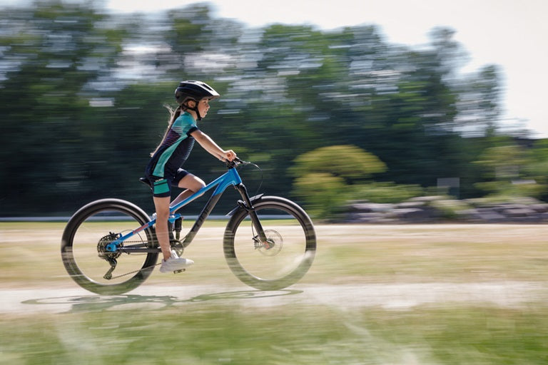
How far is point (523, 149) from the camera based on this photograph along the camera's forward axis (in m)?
18.5

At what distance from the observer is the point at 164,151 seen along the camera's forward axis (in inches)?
192

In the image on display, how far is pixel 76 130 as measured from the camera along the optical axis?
22.0 metres

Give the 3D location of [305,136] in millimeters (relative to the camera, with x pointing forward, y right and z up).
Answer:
(22531, 1177, 1706)

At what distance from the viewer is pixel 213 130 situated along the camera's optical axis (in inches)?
867

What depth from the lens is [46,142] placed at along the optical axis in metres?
22.2

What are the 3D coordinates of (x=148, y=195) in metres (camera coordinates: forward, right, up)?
(21.38, -4.40, -0.46)

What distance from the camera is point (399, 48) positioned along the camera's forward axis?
25.2m

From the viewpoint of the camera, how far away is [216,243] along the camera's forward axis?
7.65 m

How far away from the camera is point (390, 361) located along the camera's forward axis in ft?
11.2

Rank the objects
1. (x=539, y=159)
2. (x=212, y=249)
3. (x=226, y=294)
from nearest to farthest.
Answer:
(x=226, y=294), (x=212, y=249), (x=539, y=159)

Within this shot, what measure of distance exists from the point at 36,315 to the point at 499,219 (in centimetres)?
1040

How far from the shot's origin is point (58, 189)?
22.0 m

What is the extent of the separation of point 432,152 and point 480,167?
208cm

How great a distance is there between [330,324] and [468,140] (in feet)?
73.3

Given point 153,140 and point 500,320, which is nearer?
point 500,320

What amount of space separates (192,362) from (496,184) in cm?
1408

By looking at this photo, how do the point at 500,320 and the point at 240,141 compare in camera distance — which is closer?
the point at 500,320

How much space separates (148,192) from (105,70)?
16.8 ft

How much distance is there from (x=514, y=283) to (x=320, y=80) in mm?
18881

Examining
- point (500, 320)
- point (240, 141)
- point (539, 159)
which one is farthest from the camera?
point (240, 141)

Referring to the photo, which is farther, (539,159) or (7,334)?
(539,159)

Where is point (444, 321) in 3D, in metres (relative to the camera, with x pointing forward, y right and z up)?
(4.06, 1.14, -0.93)
